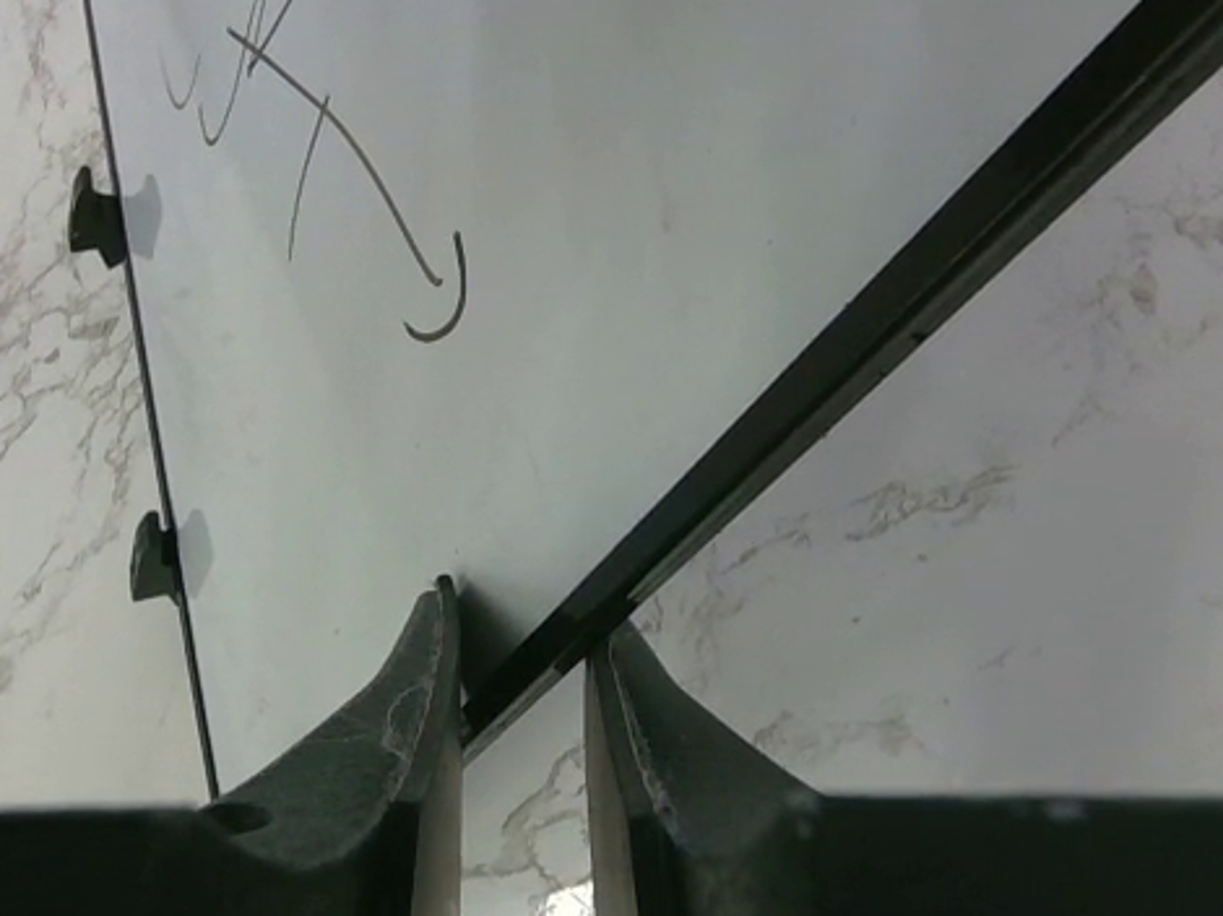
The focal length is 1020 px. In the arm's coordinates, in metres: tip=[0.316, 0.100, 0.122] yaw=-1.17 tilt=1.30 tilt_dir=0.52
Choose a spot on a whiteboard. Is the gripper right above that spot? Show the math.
Whiteboard: pixel (511, 154)
Where the gripper would land: (531, 626)
Gap right in the image ≈ 0.011 m
Gap up in the image ≈ 0.058 m
Image right, in the arm's axes = (cos(yaw), sin(yaw)) = (cos(-1.17), sin(-1.17)) = (0.390, -0.921)
Image up, in the arm's axes = (-sin(yaw), cos(yaw)) = (0.921, 0.390)
Move = gap right · image right + gap up · image up = 0.011 · (0.390, -0.921) + 0.058 · (0.921, 0.390) = (0.058, 0.012) m
Target = tip + move = (0.316, 0.100) + (0.058, 0.012) = (0.374, 0.112) m
Length of the move = √(0.058² + 0.012²) = 0.059 m
Lined up (within 0.02 m)? 0.059 ≥ 0.02, so no
